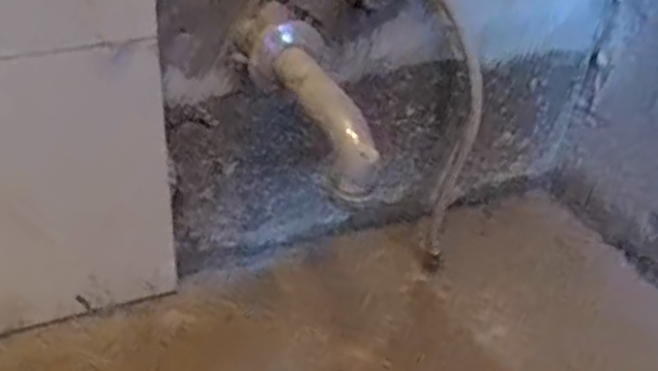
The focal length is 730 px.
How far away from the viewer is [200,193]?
0.750 m

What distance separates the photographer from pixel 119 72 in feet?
1.961

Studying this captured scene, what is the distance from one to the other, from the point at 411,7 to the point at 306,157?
0.192 m

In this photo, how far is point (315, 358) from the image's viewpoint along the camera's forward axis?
783mm

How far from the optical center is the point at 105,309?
0.765 m

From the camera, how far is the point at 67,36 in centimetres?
56.9

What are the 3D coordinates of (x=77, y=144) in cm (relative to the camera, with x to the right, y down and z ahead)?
(-22.0, -3.6, 63.2)

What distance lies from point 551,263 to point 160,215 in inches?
18.95

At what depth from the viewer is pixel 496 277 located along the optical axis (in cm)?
90.4

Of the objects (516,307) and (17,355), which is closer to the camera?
(17,355)

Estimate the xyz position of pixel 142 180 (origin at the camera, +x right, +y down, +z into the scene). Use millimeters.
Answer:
(-176, -5, 682)

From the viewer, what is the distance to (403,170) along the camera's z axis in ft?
2.781

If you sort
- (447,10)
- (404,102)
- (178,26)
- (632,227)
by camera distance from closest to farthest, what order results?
(178,26)
(447,10)
(404,102)
(632,227)

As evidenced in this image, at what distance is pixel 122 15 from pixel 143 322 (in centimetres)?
33.9

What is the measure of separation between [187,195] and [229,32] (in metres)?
0.183

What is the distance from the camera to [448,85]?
0.778 meters

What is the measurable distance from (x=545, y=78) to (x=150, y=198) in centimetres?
45.6

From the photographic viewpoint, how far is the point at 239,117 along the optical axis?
0.708 m

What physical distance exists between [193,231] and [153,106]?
0.598ft

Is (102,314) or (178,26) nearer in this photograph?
(178,26)

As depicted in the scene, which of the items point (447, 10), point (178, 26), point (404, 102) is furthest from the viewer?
point (404, 102)

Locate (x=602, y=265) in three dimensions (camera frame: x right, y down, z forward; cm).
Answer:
(32.6, 9.6, 88.4)

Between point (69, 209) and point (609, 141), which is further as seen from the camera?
point (609, 141)
